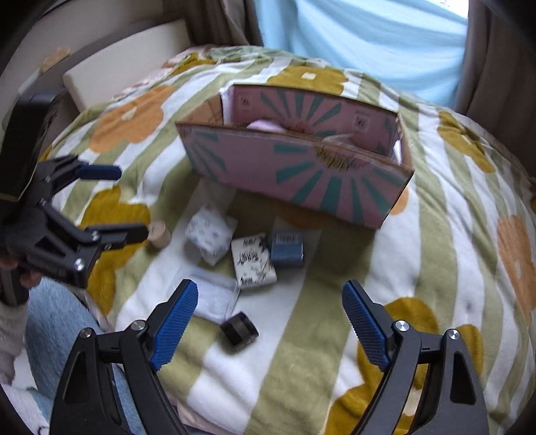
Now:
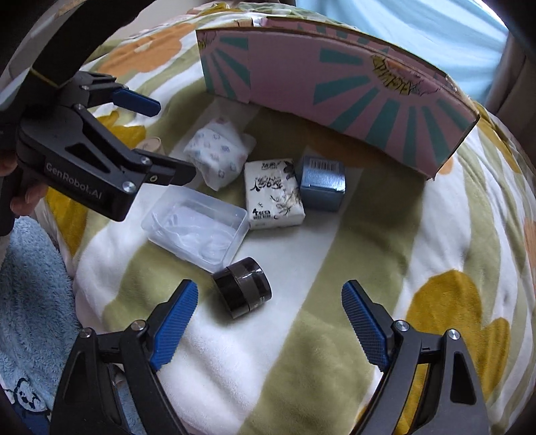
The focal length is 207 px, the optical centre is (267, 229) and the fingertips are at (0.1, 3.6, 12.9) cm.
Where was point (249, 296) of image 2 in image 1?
[244, 336]
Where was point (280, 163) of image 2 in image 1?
[256, 239]
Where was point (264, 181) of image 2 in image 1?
[246, 256]
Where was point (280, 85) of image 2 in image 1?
[249, 172]
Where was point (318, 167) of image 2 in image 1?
[282, 241]
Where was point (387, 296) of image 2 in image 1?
[342, 326]
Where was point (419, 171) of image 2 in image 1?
[367, 225]
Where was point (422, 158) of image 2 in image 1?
[369, 214]
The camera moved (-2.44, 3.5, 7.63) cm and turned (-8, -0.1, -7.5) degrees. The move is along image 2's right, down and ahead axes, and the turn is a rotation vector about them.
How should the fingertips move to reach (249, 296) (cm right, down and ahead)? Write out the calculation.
Match in image 1: (244, 336)
Lens distortion: too large to triangulate
Depth ~ 12.5 cm
Right of the camera ~ -1.2 cm
Down from the camera ~ 4.3 cm
From the fingertips = (right, down, depth) - fingertips = (-1.2, 4.3, 12.5) - (0.1, 3.6, 12.9) = (-1.3, 0.7, -0.4) cm
Is that point where the fingertips would close? yes
